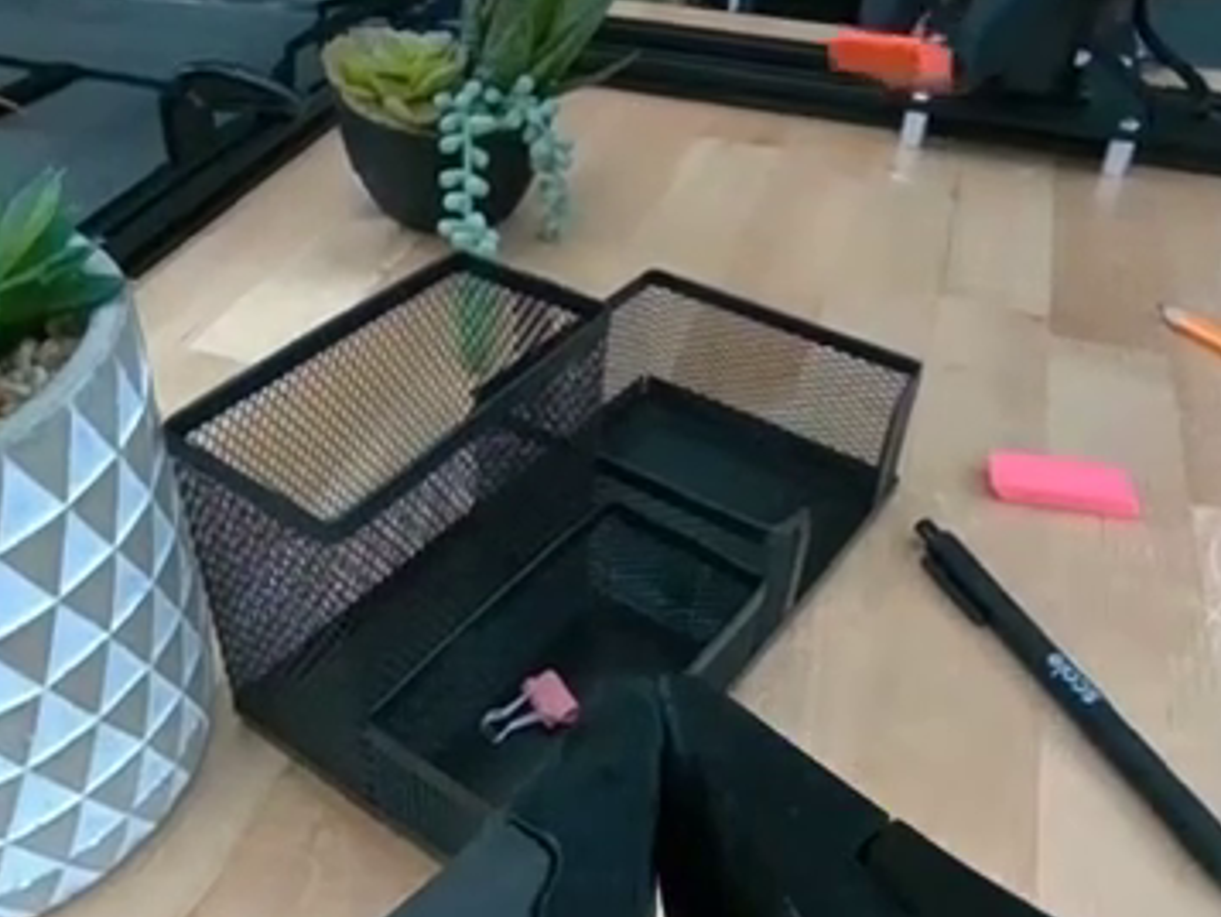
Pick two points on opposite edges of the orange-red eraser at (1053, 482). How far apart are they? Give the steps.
Real size: about 4.8 cm
Edges: (991, 473), (1136, 495)
Size in pixels = sqrt((1136 - 991)^2 + (495 - 473)^2) = 147 px
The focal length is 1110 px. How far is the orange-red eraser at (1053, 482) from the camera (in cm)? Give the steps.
Depth = focal length * real size / size in pixels = 1110 * 4.8 / 147 = 36.2 cm
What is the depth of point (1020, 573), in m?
0.351
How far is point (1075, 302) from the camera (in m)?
0.477
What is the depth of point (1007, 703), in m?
0.310
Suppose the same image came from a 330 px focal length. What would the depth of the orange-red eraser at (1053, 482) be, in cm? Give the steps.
Depth = focal length * real size / size in pixels = 330 * 4.8 / 147 = 10.8 cm
